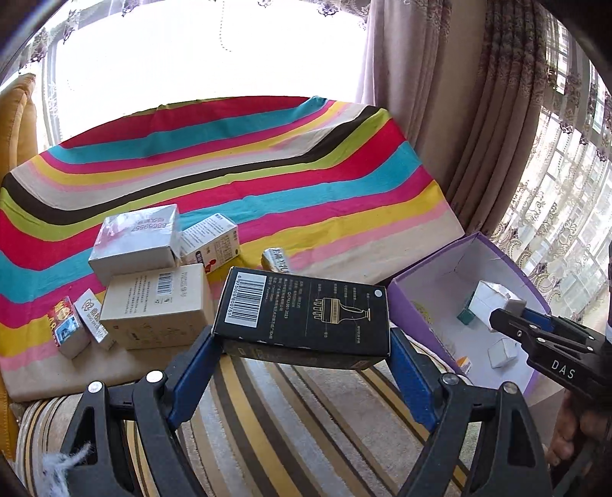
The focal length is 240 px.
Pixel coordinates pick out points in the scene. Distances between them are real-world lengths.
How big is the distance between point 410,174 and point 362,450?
1.624 ft

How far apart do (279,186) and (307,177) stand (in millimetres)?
75

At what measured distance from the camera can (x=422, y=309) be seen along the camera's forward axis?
324 millimetres

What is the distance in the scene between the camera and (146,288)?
163 mm

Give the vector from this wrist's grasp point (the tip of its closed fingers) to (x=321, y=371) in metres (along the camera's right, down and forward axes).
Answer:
(0.014, 0.041, 0.024)

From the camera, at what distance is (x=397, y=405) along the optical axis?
0.12 meters

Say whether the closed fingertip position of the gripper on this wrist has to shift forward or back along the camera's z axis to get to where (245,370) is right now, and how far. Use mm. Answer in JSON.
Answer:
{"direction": "forward", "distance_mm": 32}

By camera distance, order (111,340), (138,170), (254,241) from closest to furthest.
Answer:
(111,340) → (254,241) → (138,170)

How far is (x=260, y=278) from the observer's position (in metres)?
0.11

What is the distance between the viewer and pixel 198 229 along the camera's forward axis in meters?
0.24

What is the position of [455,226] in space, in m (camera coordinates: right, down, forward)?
(0.298, -0.075, 0.385)

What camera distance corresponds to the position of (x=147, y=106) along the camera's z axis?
0.45 metres

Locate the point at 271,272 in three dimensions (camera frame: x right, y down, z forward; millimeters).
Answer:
(-15, 4, 116)

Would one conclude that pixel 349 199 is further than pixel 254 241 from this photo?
Yes

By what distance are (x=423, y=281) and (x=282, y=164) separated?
375mm

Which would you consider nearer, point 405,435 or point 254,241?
point 405,435

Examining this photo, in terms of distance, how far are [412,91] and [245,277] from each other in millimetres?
592

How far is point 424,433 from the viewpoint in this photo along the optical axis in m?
0.10

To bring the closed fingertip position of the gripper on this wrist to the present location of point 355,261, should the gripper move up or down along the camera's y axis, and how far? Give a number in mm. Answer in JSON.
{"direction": "up", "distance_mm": 38}

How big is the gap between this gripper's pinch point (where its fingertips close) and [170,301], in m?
0.10

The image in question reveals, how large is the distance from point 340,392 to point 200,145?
0.63 m

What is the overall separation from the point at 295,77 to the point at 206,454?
84.2 centimetres

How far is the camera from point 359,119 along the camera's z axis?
48.7 centimetres

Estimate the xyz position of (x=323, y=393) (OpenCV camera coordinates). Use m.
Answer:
(0.014, 0.084, 0.136)

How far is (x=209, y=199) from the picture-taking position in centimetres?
35.7

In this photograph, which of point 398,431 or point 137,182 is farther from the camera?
point 137,182

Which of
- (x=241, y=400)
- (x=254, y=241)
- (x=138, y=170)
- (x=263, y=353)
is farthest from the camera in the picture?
(x=138, y=170)
